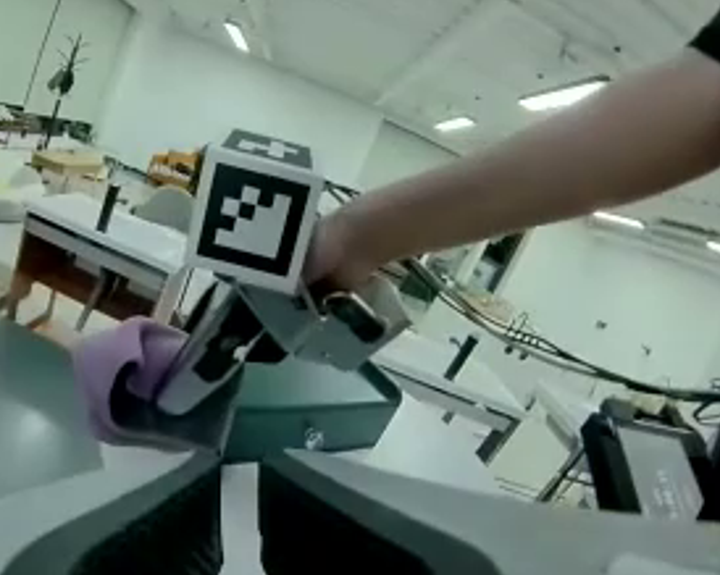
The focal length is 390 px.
Measured from the camera, the surface at (571, 127) is twenty centimetres away.
The surface at (124, 234) is at a depth of one hundred twenty centimetres.
In camera coordinates, the surface at (148, 426) has a depth of twenty-five centimetres.
In this image, the depth of the surface at (156, 284) is roughly one hundred nineteen centimetres.
